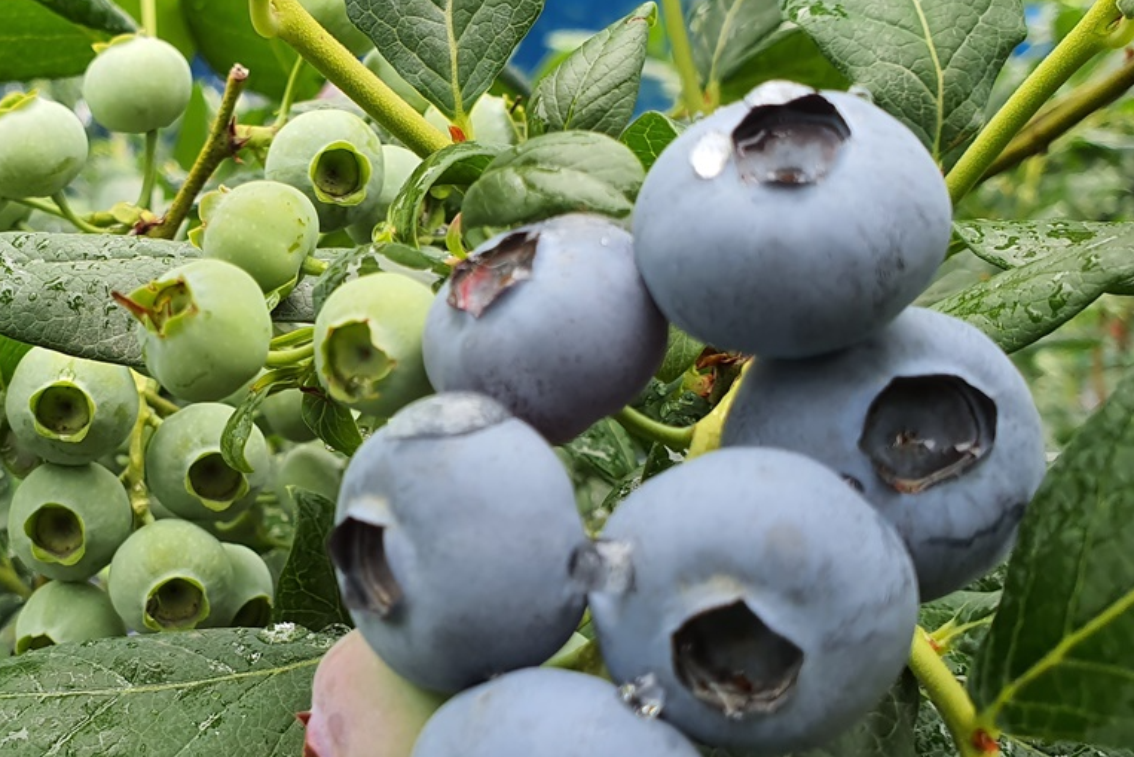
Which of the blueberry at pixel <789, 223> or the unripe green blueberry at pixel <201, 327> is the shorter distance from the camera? The blueberry sits closer.
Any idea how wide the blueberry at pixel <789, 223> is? About 18 mm.
